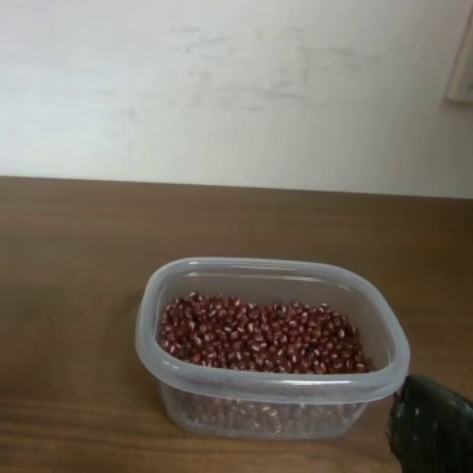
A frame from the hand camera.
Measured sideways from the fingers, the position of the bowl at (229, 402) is 1.9 cm right.
